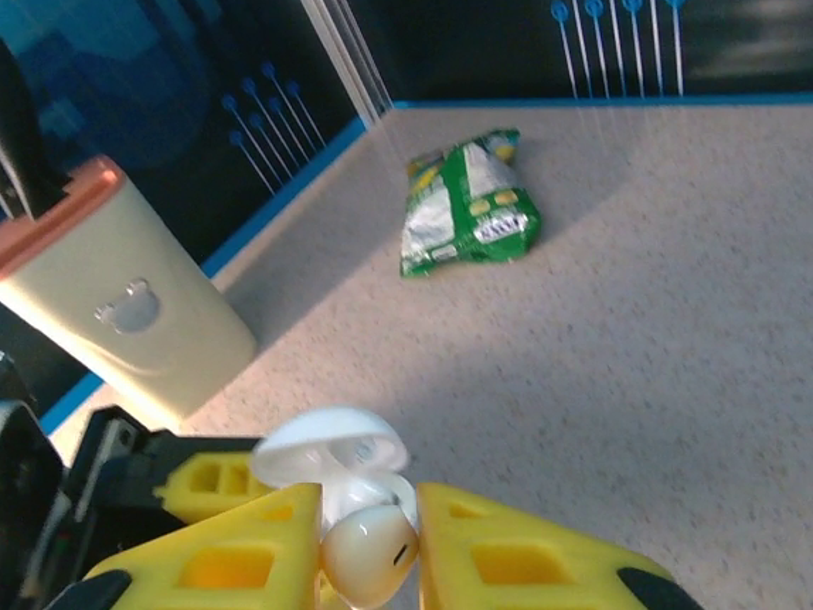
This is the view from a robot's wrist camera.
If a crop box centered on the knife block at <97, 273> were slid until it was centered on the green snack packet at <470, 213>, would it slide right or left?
right

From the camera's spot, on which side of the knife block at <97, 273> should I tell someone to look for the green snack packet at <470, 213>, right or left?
right

